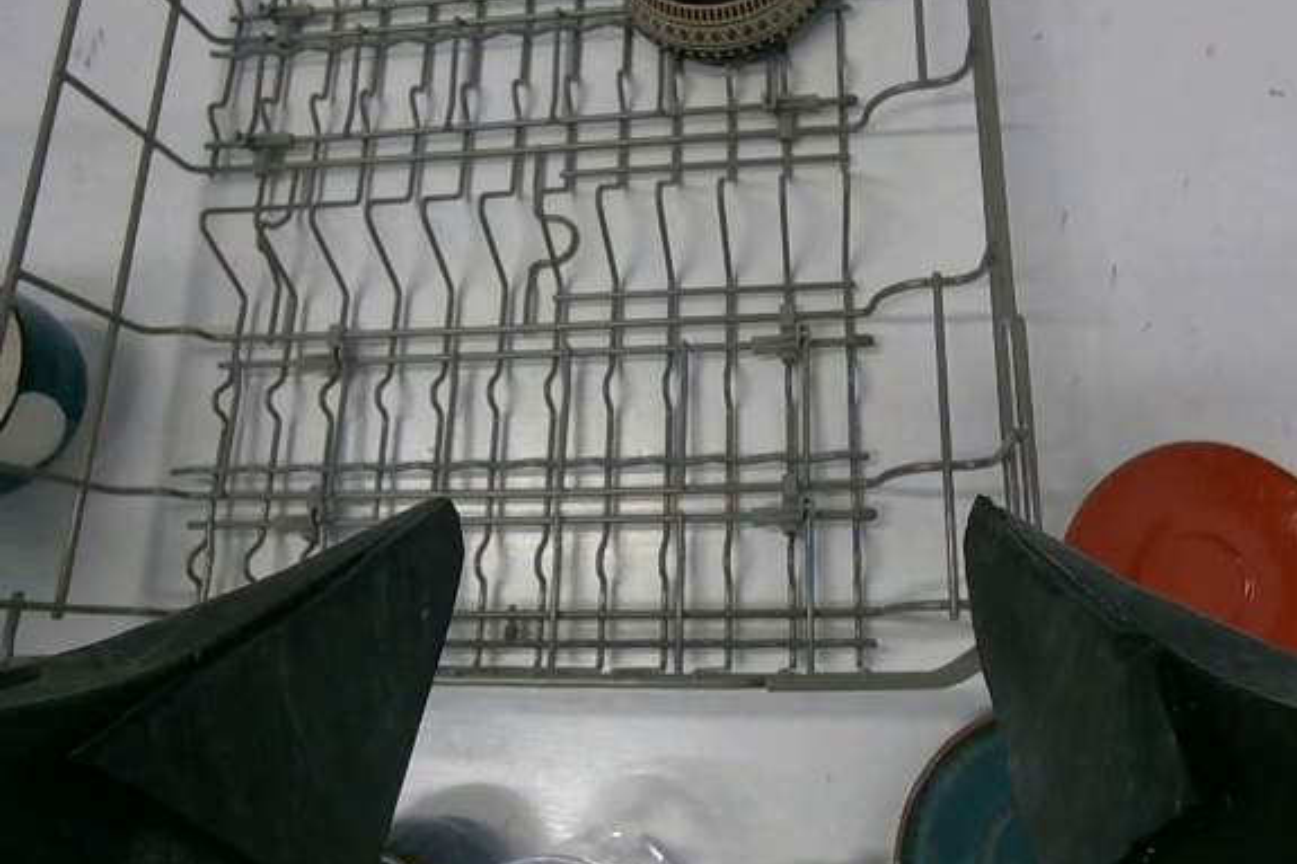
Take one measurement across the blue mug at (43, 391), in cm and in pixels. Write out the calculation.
Real span ≈ 7.7 cm
Opposite edges: (43, 310), (43, 465)
Apparent span = 465 − 310 = 155 px
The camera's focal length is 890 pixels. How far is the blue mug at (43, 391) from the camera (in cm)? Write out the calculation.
Distance = focal length × real span / apparent span = 890 × 7.7 / 155 = 44.2 cm
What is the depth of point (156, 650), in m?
0.085
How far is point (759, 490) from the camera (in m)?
0.412
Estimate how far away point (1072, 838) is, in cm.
10.2
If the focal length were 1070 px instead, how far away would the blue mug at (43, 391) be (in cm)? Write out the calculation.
Distance = focal length × real span / apparent span = 1070 × 7.7 / 155 = 53.2 cm
